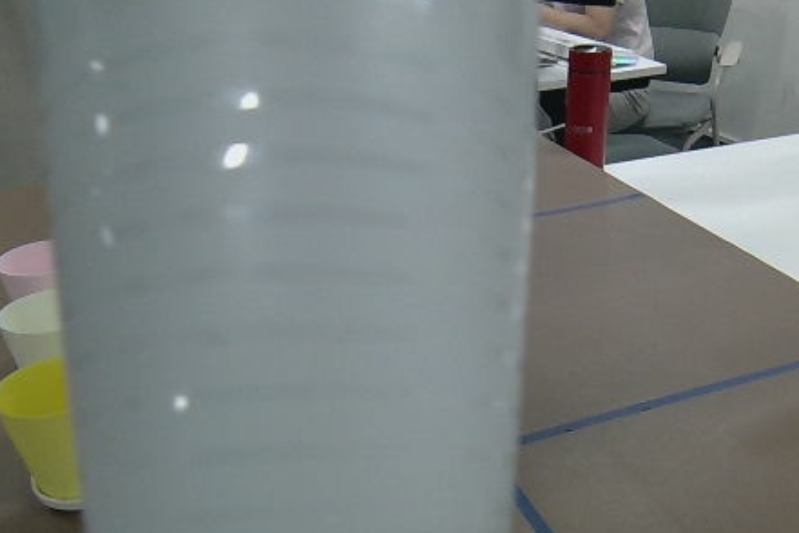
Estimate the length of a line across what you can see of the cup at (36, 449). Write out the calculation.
Actual size ≈ 9.5 cm
Edges: (26, 366), (44, 503)
Apparent size = √((44 − 26)² + (503 − 366)²) = 138 px
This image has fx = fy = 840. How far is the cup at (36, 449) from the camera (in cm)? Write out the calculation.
Depth = focal length × actual size ÷ apparent size = 840 × 9.5 ÷ 138 = 57.8 cm
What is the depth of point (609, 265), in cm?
89.1
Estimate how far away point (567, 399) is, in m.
0.679
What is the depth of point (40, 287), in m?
0.710
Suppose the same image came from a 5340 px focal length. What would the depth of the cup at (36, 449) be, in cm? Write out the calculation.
Depth = focal length × actual size ÷ apparent size = 5340 × 9.5 ÷ 138 = 367.6 cm
